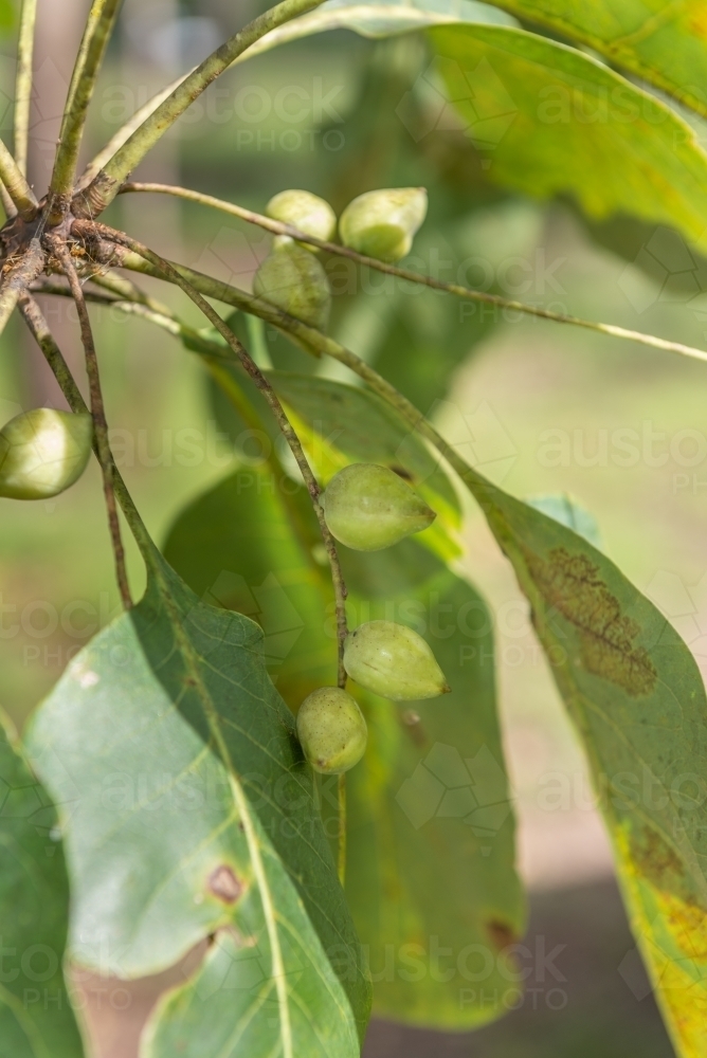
Q: What is the real-world size of the cluster of green fruit at column 372, row 643 at its longest?
1) 5.0 centimetres
2) 2.4 centimetres
A: 1
Q: how wide the unripe kakadu plum at column 373, row 508 is?
A: 1.4 centimetres
Q: Could you figure out which of the unripe kakadu plum at column 373, row 508 and the large green leaf at column 404, row 766 is farther away?
1) the large green leaf
2) the unripe kakadu plum
A: 1
Q: What distance separates the cluster of green fruit at column 372, row 643 from the camera?
1) 26.0 centimetres
2) 5.0 centimetres
3) 15.0 centimetres
4) 8.6 centimetres
A: 1
